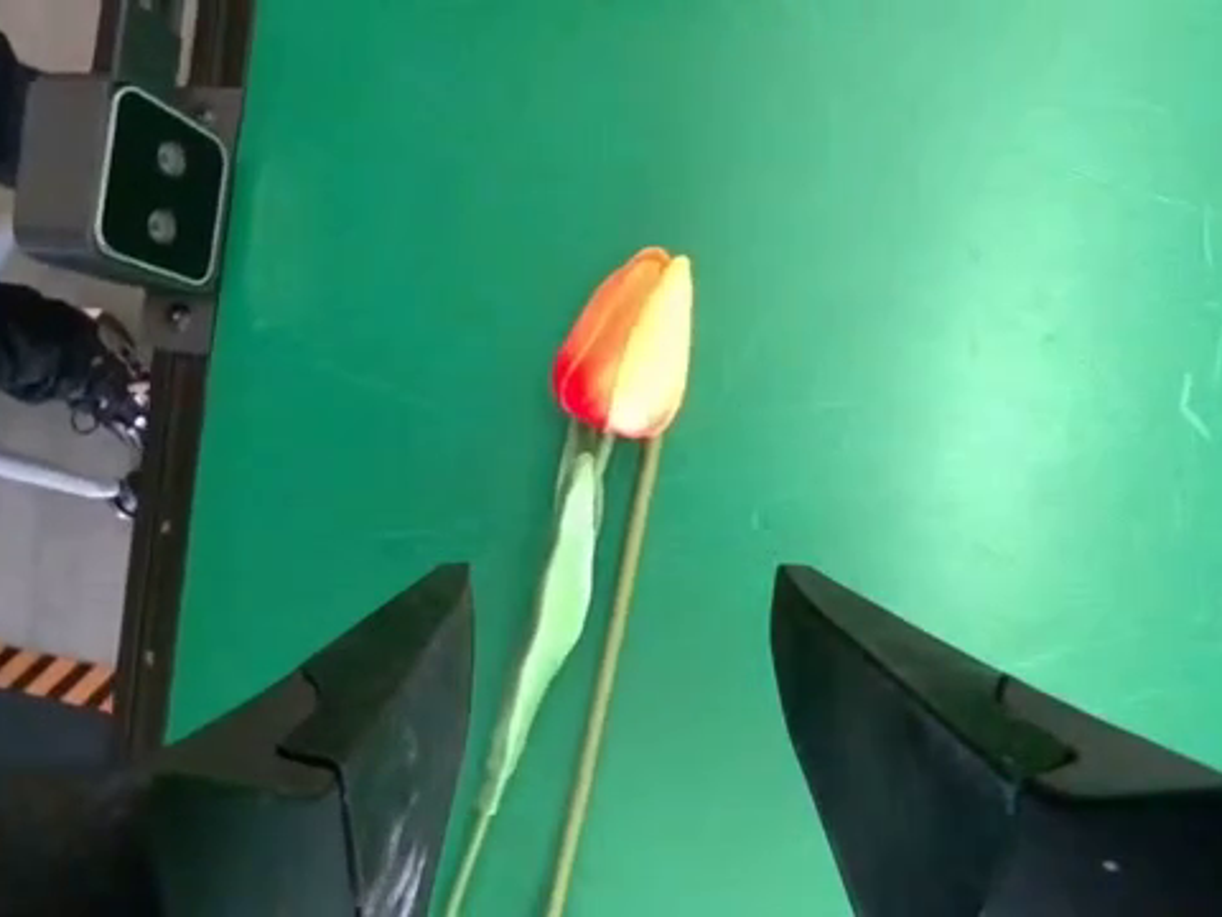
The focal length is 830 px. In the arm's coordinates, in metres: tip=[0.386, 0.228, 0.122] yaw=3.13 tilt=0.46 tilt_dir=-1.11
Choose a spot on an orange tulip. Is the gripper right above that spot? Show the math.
Orange tulip: at (625, 345)
Going straight down, the gripper lands at: (681, 554)
Error right in the image: about -0.011 m
Error up in the image: about 0.051 m
Image right, in the arm's axes = (cos(yaw), sin(yaw)) = (cos(3.13), sin(3.13)) = (-1.000, 0.012)
Image up, in the arm's axes = (-sin(yaw), cos(yaw)) = (-0.012, -1.000)
Move = error right * image right + error up * image up = -0.011 * (-1.000, 0.012) + 0.051 * (-0.012, -1.000) = (0.010, -0.051) m
New position = tip + move = (0.386, 0.228) + (0.010, -0.051) = (0.396, 0.177) m
Distance to move = sqrt(0.010^2 + (-0.051)^2) = 0.052 m
Lined up (within 0.02 m)? 0.052 >= 0.02, so no
